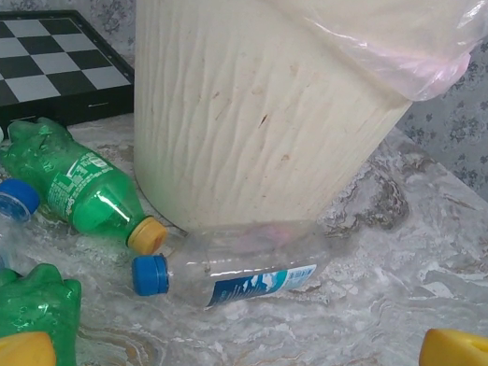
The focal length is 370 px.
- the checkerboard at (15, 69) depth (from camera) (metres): 0.379
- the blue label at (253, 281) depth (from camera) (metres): 0.283
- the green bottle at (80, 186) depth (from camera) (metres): 0.285
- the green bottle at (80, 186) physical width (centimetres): 5.8
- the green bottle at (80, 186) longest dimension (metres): 0.157
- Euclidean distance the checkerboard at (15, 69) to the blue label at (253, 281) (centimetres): 33.0
